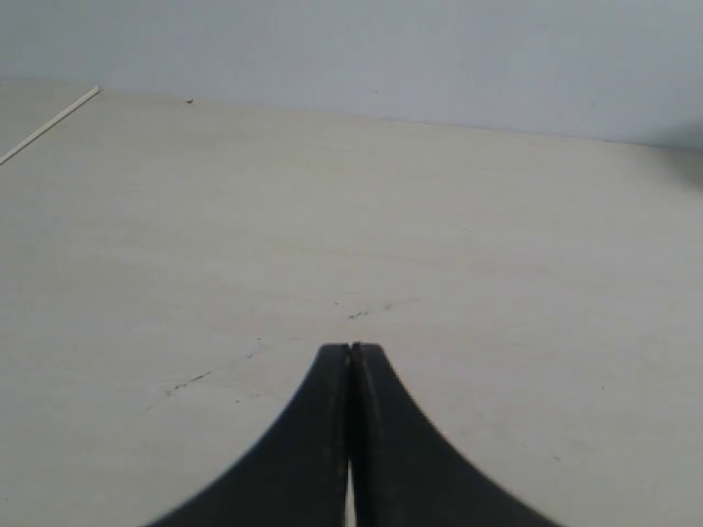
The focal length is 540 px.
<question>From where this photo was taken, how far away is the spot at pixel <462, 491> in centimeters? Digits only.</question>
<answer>6.6</answer>
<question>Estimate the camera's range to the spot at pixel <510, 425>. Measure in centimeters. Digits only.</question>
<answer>30.8</answer>
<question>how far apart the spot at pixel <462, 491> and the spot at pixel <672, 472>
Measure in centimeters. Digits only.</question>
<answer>29.1</answer>
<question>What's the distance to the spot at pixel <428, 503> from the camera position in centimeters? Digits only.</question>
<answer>6.3</answer>
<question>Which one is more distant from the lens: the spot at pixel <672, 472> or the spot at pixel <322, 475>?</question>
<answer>spot at pixel <672, 472></answer>
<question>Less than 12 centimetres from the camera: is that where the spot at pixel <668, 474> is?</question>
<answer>no</answer>
